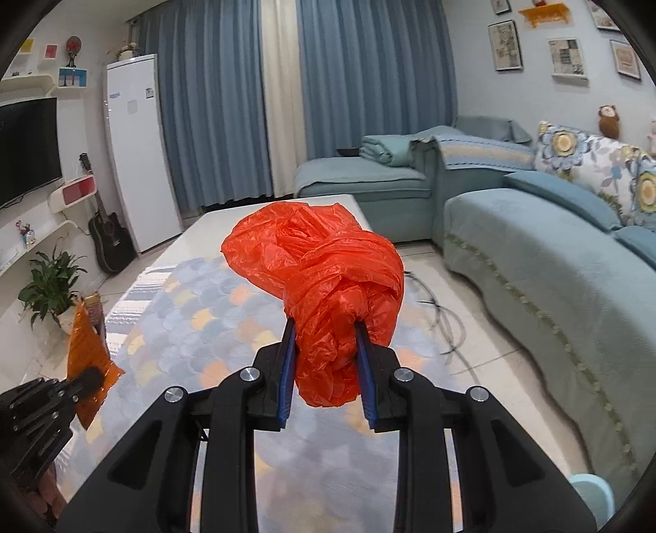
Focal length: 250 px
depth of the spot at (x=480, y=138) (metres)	1.011
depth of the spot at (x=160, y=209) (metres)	1.713
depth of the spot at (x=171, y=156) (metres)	1.817
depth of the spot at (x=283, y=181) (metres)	2.136
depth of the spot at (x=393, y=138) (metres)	1.444
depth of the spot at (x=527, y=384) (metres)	0.566
